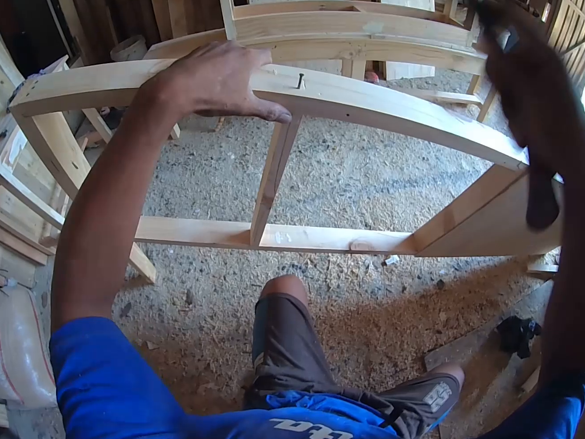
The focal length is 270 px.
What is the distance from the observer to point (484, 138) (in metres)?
0.365

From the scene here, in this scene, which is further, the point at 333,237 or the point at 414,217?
the point at 414,217

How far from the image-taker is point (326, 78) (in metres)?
0.309

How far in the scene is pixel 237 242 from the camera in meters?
0.649

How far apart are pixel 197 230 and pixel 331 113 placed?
1.477 ft

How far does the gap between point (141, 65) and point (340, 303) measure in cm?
91.7

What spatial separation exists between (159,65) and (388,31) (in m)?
1.113

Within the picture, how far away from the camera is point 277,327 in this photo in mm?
612

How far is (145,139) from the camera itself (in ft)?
0.677

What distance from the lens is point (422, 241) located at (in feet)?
2.456

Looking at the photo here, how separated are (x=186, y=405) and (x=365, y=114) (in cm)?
107.2

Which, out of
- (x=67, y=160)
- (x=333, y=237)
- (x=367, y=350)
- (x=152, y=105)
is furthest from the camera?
(x=367, y=350)

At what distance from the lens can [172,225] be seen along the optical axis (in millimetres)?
634

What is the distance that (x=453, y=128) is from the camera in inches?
13.46

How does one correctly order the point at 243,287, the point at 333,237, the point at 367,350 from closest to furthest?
the point at 333,237, the point at 367,350, the point at 243,287

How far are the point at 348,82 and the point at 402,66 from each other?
173.1 cm

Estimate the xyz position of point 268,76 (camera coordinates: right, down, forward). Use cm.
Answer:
(-2.7, -16.8, 29.0)

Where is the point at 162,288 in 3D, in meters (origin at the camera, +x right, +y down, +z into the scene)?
(-0.534, 0.283, 1.010)

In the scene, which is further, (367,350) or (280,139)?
(367,350)

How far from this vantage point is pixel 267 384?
0.550 meters

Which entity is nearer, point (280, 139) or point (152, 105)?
point (152, 105)

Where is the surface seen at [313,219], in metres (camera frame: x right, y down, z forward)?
(0.087, 0.001, 1.118)

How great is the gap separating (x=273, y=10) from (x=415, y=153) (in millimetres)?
1093
